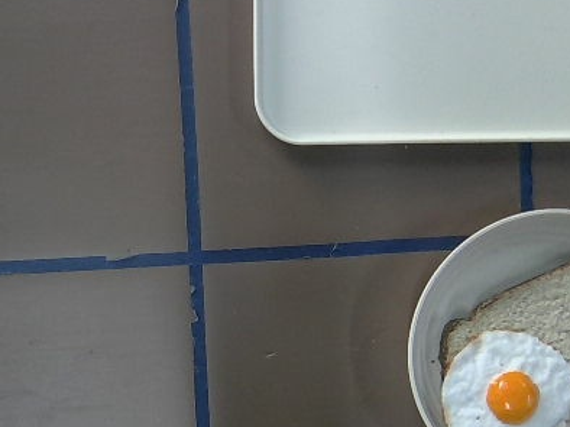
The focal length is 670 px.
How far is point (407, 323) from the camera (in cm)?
48.9
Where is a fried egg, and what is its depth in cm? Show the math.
Pixel: (508, 385)
Edges: (447, 370), (564, 424)
Size in the image = √((564 - 447)² + (424 - 370)²) = 129 px
Physical size ≈ 9.0 cm
Depth = focal length × physical size / size in the image = 670 × 9.0 / 129 = 46.7 cm
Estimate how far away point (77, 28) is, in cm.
47.9
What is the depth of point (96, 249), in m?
0.49
